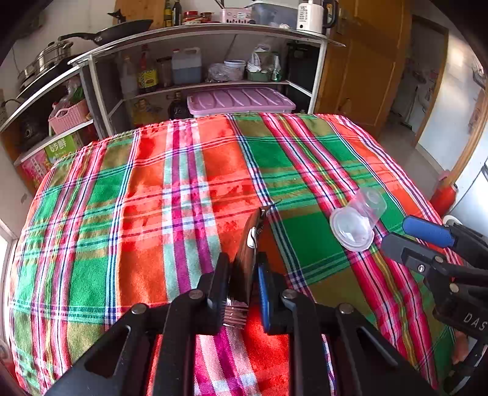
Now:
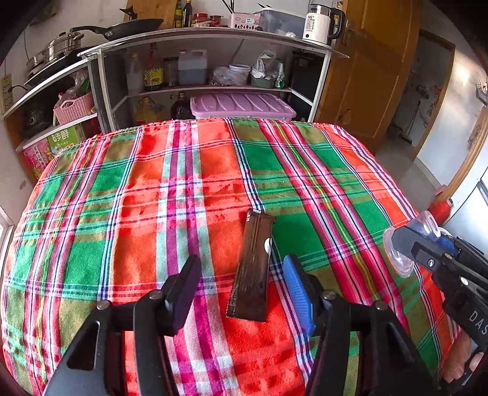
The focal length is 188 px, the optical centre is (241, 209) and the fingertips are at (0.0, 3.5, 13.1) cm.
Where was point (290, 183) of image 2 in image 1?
[301, 180]
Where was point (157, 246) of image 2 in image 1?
[165, 261]
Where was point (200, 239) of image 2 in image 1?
[212, 250]
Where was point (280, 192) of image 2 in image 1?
[293, 191]
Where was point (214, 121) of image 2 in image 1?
[215, 118]
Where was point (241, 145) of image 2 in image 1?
[246, 141]
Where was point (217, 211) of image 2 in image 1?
[227, 217]
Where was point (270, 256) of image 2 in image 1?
[288, 263]
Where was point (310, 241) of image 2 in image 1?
[329, 242]
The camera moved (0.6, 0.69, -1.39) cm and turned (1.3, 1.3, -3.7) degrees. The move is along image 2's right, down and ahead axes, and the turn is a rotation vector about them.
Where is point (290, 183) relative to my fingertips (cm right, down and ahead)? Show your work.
In image 1: (301, 180)
Lens distortion: small
Without the rotation = (301, 180) rotated by (-1.3, -1.3, 3.7) degrees = (298, 188)
Parallax in x = 298 - 290 = 8 px, too small to triangulate
Estimated depth ≈ 19.8 cm
Right of the camera ≈ 5.3 cm
Down from the camera ≈ -2.9 cm
Offset = (right, down, depth) - fingertips = (5.3, -2.9, 19.8) - (0.0, 3.5, 13.1) = (5.3, -6.4, 6.7) cm
Would the fingertips close on that exact spot? no
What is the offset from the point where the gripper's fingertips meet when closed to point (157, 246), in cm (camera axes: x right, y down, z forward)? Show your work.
In image 1: (165, 261)
Lens distortion: small
Without the rotation = (165, 261) rotated by (-1.3, -1.3, 3.7) degrees = (156, 261)
Parallax in y = 261 - 246 = 15 px
Pixels from centre = 261 - 209 = 52 px
Depth = (focal length × move down - pixels from centre × move ahead) / parallax = (188 × 0.69 - 52 × (-1.39)) / 15 = (129.72 - (-72.28)) / 15 = 202 / 15 = 13.5 cm
Right of the camera ≈ -6.5 cm
Down from the camera ≈ 2.9 cm
Offset = (right, down, depth) - fingertips = (-6.5, 2.9, 13.5) - (0.0, 3.5, 13.1) = (-6.5, -0.6, 0.4) cm
Would the fingertips close on that exact spot? no
